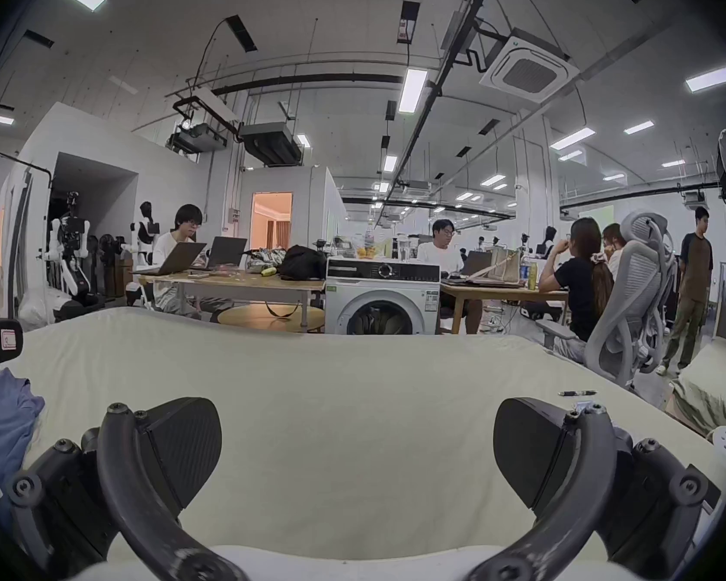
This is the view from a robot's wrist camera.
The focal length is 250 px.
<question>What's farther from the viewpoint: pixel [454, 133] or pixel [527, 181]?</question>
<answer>Pixel [454, 133].</answer>
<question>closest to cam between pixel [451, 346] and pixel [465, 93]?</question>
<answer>Pixel [451, 346].</answer>
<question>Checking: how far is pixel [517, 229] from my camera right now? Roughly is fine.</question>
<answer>~5.7 metres.</answer>
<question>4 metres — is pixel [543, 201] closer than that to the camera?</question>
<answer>No.</answer>
